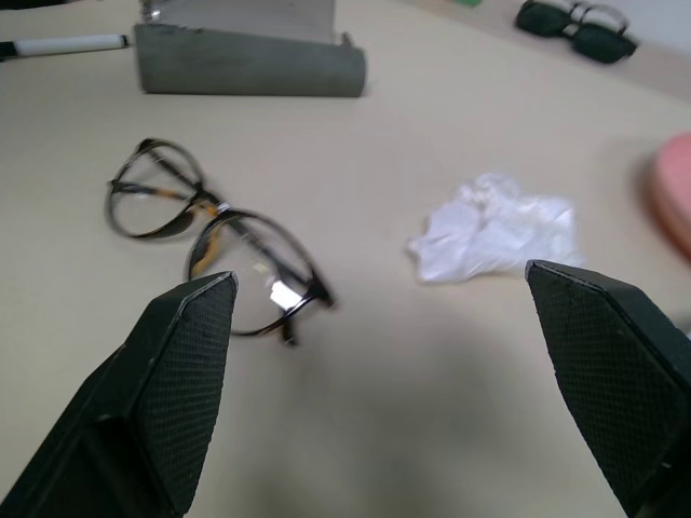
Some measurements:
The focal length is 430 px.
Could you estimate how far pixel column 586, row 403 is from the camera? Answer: It's roughly 7.7cm from the lens.
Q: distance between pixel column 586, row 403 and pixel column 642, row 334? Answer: ~2.0cm
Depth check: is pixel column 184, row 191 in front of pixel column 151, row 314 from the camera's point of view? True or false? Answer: false
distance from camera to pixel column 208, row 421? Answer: That's 8.0cm.
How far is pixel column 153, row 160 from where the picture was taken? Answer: Roughly 23.2cm.
